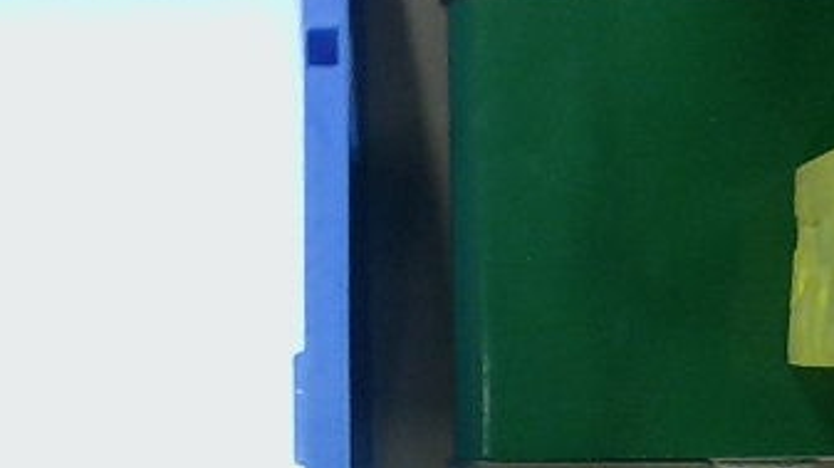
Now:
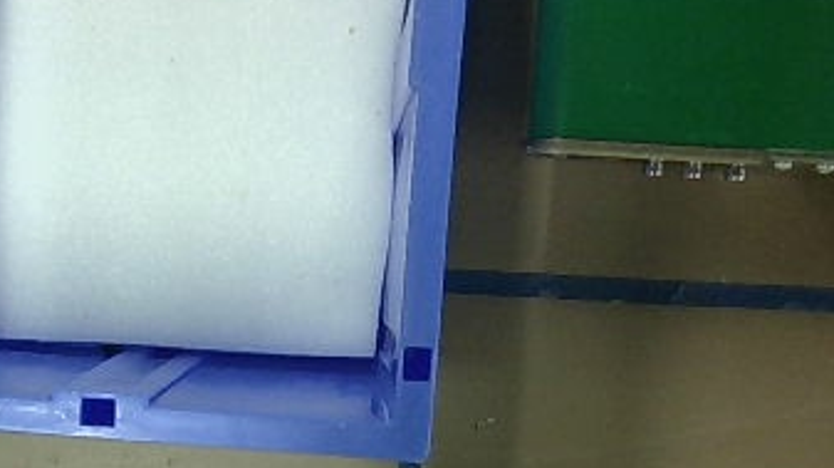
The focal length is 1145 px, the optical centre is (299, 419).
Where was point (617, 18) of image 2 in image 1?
[534, 335]
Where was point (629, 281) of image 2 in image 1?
out of view
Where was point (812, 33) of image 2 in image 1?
[749, 337]
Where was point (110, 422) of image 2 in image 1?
out of view
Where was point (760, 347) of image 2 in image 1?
out of view
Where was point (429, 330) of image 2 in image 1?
out of view
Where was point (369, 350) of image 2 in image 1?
out of view
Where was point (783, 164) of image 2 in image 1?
out of view
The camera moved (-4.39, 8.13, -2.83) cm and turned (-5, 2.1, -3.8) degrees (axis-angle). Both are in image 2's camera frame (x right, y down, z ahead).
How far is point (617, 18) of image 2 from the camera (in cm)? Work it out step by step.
Match in image 1: (534, 335)
Lens distortion: small
Corrected for the turn = (534, 335) rotated by (5, -2.1, 3.8) degrees = (501, 249)
Shift in y = 249 − 18 = 231 px
Pixels from centre = 249 − 419 = -170 px
Depth = (focal length × move down − pixels from centre × move ahead) / shift = (1145 × 8.13 − (-170) × (-2.83)) / 231 = (9308.85 − 481.1) / 231 = 8827.75 / 231 = 38.2 cm
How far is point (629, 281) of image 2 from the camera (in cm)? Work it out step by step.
Match in image 1: out of view, so can't triangulate
Depth by eye ≈ 46.4 cm
